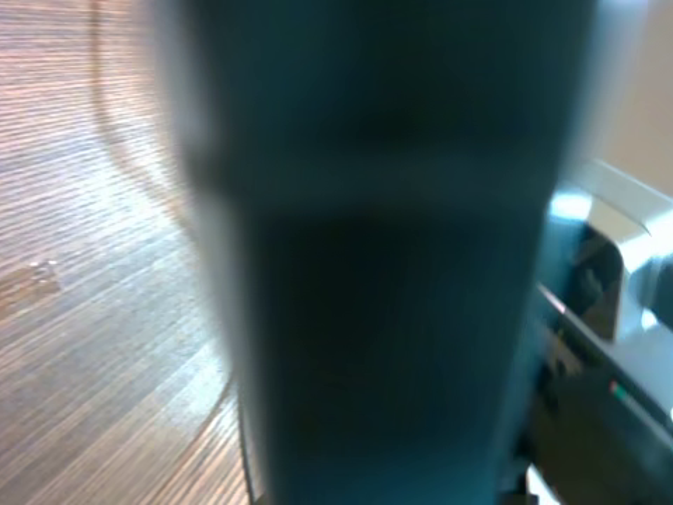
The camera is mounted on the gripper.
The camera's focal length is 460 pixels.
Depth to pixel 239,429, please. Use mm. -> 320 mm
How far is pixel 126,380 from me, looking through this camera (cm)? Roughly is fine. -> 25 cm
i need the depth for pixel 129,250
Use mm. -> 259 mm
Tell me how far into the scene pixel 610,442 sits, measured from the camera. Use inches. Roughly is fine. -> 5 in
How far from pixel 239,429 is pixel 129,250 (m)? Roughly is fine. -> 0.14 m
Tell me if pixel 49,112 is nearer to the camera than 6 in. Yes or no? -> no
